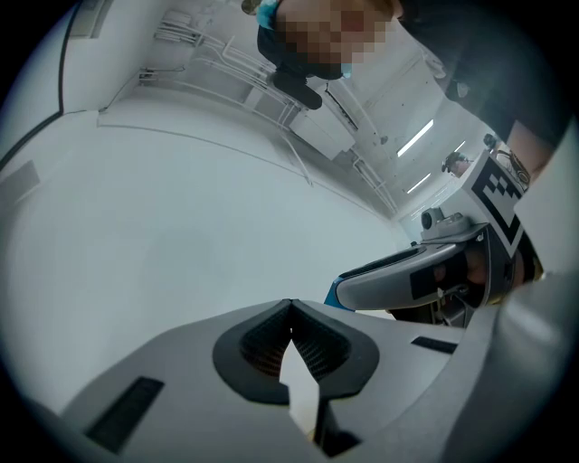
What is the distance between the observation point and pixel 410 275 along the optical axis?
82 mm

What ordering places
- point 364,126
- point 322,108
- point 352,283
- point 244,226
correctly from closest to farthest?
point 352,283 < point 244,226 < point 322,108 < point 364,126

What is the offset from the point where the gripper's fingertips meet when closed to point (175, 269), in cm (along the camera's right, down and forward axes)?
(-30.8, 4.2, 18.6)

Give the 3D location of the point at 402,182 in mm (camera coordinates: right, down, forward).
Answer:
(4214, -1904, 4084)

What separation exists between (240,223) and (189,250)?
216 millimetres

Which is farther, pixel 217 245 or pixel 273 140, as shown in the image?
pixel 273 140

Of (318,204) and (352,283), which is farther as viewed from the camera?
(318,204)

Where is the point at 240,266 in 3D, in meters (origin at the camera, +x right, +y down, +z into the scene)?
(-0.158, 0.108, 0.422)

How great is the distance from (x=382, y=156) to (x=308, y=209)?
3.682 m

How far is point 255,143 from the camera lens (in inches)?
41.67

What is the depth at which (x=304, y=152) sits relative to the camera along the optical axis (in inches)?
80.60

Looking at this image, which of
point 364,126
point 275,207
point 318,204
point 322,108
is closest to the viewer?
point 275,207

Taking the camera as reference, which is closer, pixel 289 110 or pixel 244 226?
pixel 244 226

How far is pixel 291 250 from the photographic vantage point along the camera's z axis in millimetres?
615

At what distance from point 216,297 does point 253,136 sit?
1.386m

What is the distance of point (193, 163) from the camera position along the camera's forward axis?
524mm

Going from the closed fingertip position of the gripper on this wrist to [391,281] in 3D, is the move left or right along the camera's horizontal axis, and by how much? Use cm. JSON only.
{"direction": "right", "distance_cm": 7.5}

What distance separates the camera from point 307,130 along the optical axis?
1487 millimetres

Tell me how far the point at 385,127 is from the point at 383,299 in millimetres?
3520

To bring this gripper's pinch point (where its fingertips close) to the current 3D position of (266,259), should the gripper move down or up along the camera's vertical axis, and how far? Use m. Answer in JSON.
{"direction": "down", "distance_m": 0.045}

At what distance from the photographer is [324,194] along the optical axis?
133.2 centimetres

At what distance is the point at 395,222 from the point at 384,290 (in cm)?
706.5

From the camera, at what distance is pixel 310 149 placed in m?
2.096

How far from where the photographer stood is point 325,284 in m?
0.622

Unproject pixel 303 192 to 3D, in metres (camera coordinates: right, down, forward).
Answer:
(0.113, -0.324, 1.053)

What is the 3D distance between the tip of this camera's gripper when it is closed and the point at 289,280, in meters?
0.424

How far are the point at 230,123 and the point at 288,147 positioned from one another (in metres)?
0.781
